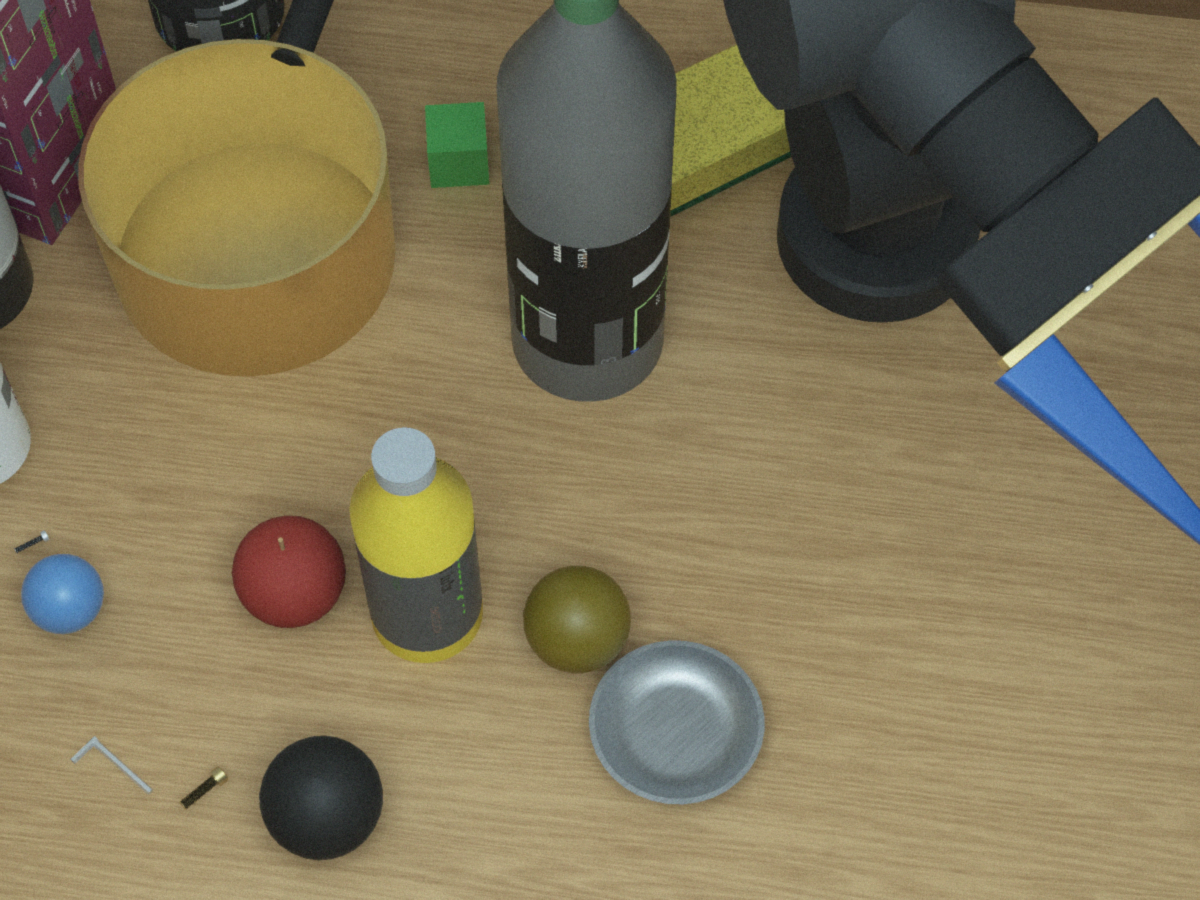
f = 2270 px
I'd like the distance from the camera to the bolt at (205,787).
46.0 in.

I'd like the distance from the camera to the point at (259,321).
48.9 in.

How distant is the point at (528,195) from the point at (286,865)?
14.2 in.

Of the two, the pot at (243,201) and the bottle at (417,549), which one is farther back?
The pot.

